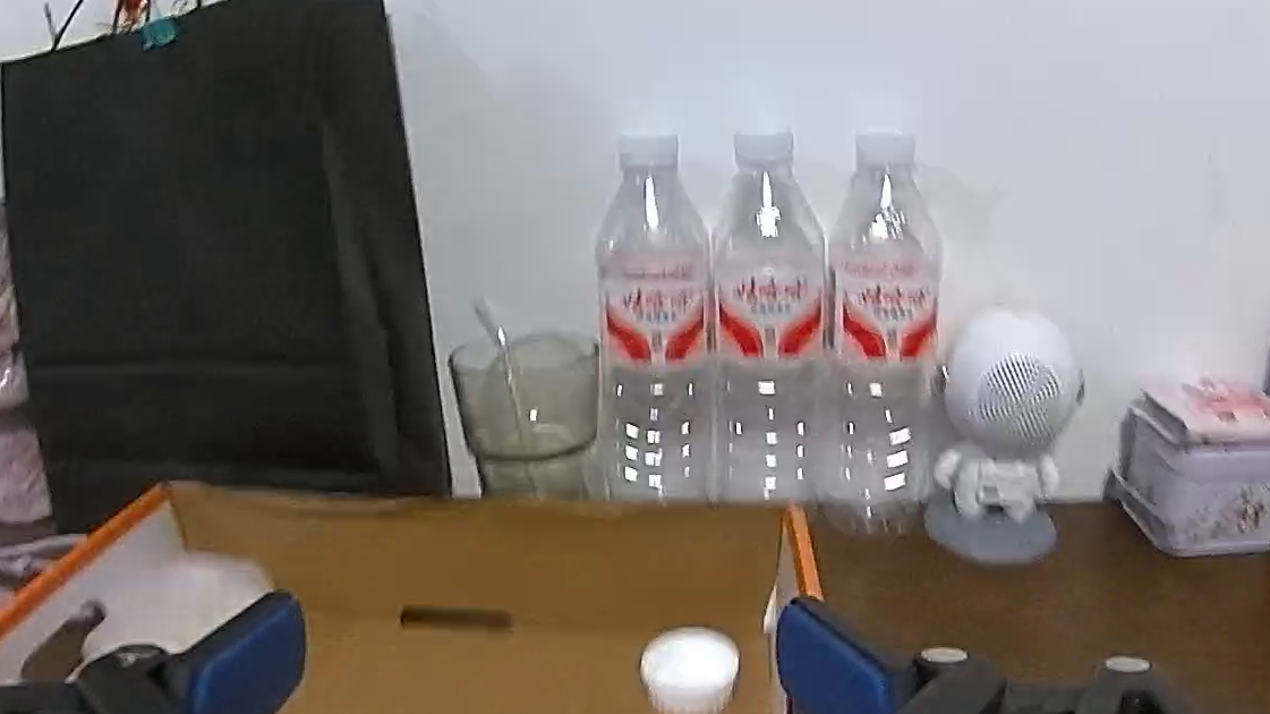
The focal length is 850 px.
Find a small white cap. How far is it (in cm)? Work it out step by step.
Pixel: (691, 674)
Endpoints: (638, 674), (739, 674)
Apparent size = 739 - 638 = 101 px
Real size ≈ 4.2 cm
Depth = focal length * real size / apparent size = 850 * 4.2 / 101 = 35.3 cm
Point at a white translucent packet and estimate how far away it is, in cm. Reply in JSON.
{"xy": [202, 595], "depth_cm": 37.9}
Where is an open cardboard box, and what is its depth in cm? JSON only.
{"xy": [496, 555], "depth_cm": 39.1}
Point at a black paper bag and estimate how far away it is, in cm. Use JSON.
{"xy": [213, 261], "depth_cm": 42.7}
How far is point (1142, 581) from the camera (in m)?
0.374
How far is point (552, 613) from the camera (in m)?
0.395
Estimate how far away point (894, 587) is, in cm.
40.9
